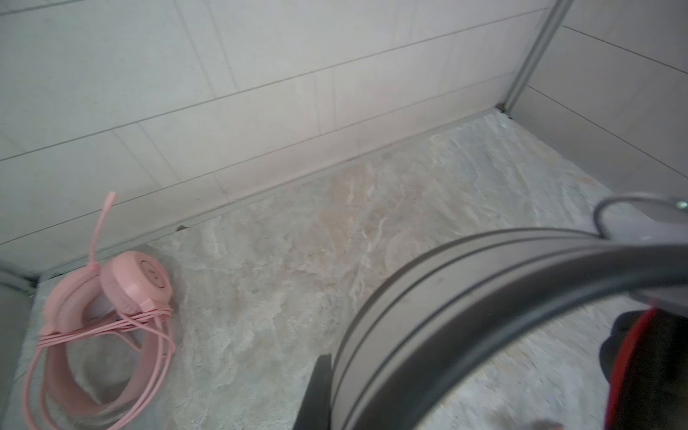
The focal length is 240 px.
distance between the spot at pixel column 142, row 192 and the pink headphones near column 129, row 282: 0.197 m
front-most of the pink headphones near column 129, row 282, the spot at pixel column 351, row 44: the pink headphones near column 129, row 282
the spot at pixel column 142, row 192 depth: 0.457 m
